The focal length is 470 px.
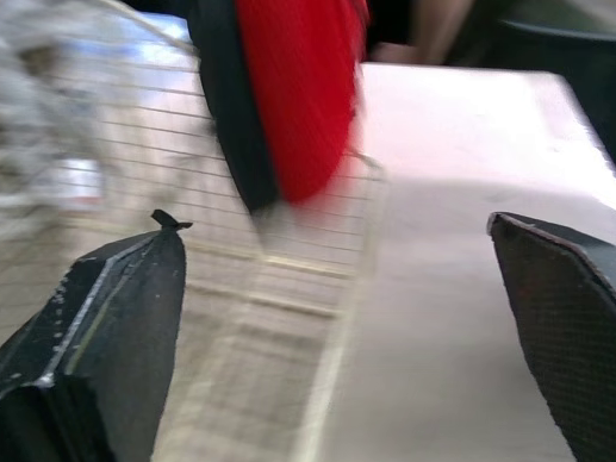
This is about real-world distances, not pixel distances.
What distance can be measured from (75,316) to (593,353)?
0.072 metres

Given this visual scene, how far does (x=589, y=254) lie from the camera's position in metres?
0.073

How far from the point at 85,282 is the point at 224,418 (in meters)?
0.195

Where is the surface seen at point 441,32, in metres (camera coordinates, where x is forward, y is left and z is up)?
(0.837, -0.240, 0.358)

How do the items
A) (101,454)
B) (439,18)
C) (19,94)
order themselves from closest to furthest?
1. (101,454)
2. (19,94)
3. (439,18)

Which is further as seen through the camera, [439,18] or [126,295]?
[439,18]

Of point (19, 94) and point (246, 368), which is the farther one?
point (246, 368)

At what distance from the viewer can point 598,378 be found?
6.9 cm

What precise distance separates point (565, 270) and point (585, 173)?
412 millimetres

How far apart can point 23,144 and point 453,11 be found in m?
0.823

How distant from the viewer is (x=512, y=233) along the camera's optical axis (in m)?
0.094

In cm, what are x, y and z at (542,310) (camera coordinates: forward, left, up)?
(8.3, -4.0, -1.4)

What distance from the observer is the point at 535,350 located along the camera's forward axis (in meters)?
0.087

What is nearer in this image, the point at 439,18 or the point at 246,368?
the point at 246,368

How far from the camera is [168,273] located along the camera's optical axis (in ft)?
0.293

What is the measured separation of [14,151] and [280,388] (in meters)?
0.171

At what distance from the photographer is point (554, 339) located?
8.0 cm

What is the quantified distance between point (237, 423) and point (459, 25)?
80.1cm

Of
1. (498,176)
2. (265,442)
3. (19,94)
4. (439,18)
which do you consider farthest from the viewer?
(439,18)

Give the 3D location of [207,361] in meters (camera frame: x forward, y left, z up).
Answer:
(0.270, 0.057, -0.074)

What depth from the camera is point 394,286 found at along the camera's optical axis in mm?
314

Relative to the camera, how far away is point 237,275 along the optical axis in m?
0.319

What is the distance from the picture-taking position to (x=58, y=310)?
0.063 metres
